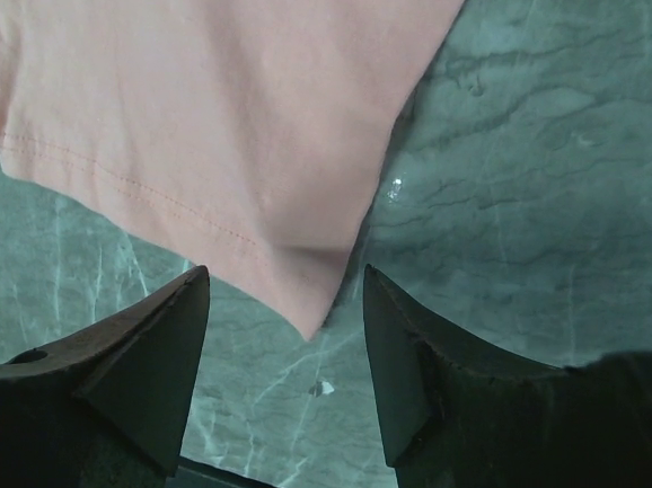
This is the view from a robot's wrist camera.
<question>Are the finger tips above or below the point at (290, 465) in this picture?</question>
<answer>above</answer>
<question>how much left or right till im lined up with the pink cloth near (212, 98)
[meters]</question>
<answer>left 0.029m</answer>
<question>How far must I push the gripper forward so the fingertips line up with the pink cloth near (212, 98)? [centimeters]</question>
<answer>approx. 6.3cm</answer>
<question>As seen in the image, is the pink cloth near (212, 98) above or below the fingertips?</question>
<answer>above</answer>
